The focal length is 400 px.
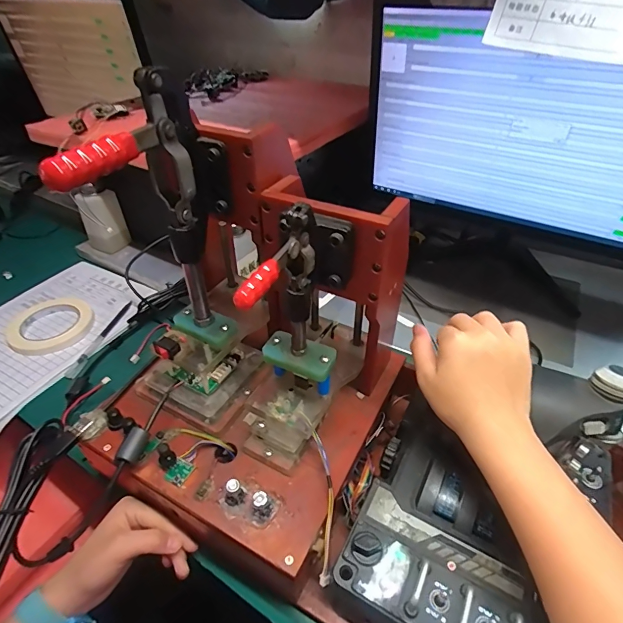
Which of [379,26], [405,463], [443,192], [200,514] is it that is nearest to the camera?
[200,514]

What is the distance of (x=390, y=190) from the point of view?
2.300 feet

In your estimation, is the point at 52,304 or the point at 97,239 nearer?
the point at 52,304

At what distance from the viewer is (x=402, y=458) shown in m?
0.373

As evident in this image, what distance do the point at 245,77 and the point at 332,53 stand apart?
184 millimetres

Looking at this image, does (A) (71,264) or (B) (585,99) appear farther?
(A) (71,264)

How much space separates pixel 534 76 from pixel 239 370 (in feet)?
1.677

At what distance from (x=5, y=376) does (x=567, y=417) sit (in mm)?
631

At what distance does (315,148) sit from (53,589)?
580 millimetres

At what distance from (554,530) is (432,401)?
0.113 meters

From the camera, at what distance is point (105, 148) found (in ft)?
0.803

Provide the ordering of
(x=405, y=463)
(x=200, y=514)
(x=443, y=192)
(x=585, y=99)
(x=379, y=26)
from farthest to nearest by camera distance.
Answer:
(x=443, y=192), (x=379, y=26), (x=585, y=99), (x=405, y=463), (x=200, y=514)

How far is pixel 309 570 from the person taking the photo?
0.346m

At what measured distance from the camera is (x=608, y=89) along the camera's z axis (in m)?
0.471

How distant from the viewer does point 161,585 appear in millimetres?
608

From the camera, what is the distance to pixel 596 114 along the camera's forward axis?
491 millimetres

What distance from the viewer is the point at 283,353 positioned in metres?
0.342

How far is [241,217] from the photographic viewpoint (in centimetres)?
33.4

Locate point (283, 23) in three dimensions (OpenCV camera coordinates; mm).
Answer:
(-56, -565, 778)

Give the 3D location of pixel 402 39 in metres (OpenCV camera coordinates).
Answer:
(0.126, -0.378, 0.553)

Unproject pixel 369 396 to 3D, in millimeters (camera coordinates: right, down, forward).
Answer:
(60, 88, 410)

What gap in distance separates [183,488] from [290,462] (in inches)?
3.69

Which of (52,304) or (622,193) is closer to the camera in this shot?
(622,193)
